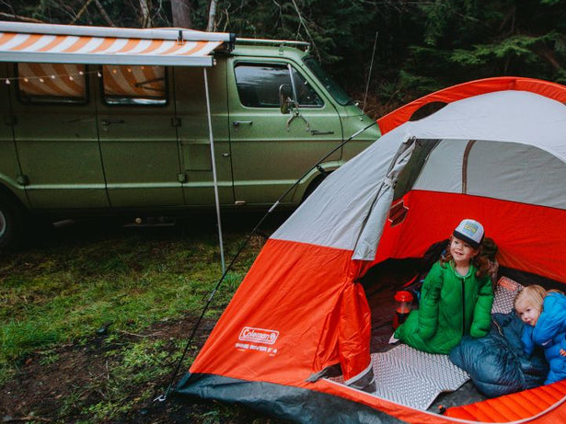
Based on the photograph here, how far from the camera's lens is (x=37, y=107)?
462 cm

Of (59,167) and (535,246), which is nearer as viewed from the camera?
(535,246)

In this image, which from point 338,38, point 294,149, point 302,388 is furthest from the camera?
point 338,38

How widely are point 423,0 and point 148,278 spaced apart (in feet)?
27.0

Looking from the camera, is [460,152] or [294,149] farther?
[294,149]

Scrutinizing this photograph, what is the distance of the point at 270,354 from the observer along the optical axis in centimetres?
254

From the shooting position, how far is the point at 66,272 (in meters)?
4.67

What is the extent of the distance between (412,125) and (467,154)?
1.65 metres

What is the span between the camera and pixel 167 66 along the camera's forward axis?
15.0ft

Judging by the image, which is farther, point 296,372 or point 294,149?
point 294,149

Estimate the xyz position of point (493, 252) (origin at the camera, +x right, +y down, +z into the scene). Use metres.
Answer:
(2.02, 0.39, 3.52)

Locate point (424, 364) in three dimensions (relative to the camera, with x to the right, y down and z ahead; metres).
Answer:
(1.03, 1.10, 2.71)

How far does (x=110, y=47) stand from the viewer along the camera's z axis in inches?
159

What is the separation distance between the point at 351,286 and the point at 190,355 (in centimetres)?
140

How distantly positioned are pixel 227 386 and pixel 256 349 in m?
0.27

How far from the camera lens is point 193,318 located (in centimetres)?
362

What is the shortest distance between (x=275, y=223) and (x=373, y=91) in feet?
20.0

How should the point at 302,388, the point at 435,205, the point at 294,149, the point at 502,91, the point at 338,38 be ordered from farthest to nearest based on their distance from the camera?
1. the point at 338,38
2. the point at 294,149
3. the point at 435,205
4. the point at 502,91
5. the point at 302,388

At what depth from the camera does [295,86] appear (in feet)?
15.7

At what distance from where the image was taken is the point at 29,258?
4.99 meters

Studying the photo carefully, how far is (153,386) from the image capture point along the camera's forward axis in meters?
2.82

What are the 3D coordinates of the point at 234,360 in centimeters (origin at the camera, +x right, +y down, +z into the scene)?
(-28, 94, 260)

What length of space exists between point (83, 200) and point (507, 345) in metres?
4.49
